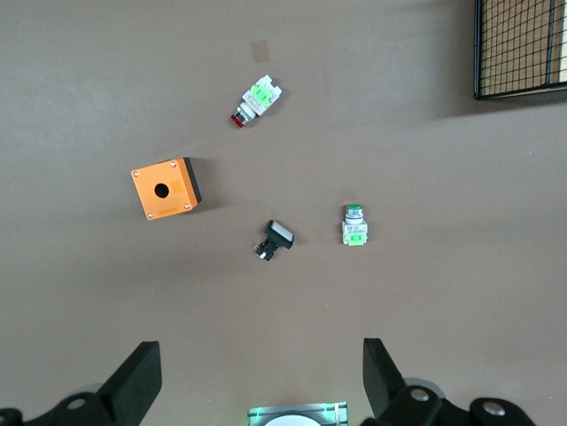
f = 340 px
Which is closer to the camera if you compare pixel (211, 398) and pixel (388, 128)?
pixel (388, 128)
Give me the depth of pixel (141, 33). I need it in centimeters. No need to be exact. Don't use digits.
fifty-one centimetres
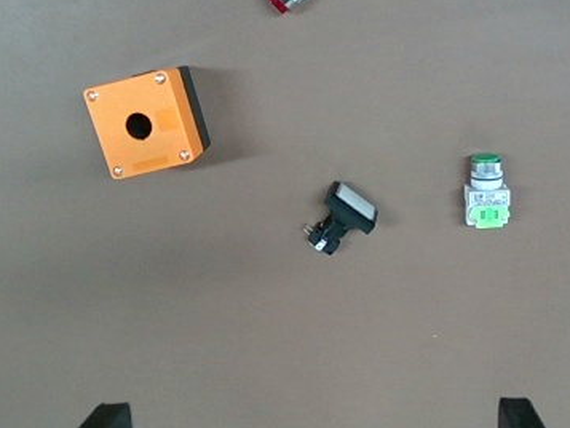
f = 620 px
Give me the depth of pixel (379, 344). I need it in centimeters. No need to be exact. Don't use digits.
sixty-two centimetres
